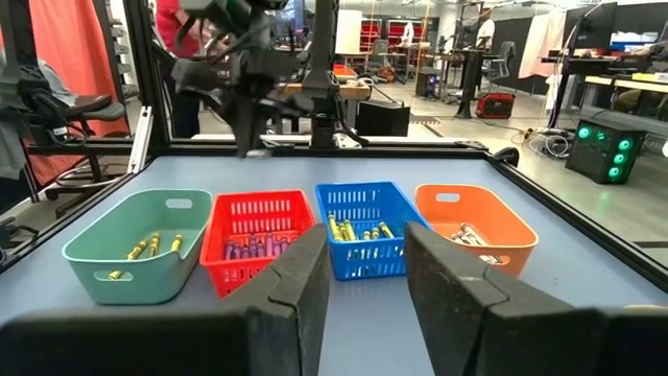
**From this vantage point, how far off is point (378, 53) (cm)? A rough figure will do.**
Depth: 420 cm.

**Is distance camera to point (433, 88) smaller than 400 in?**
Yes

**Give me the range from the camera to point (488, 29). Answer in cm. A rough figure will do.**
Estimated at 397 cm.

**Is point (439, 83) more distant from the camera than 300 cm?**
Yes

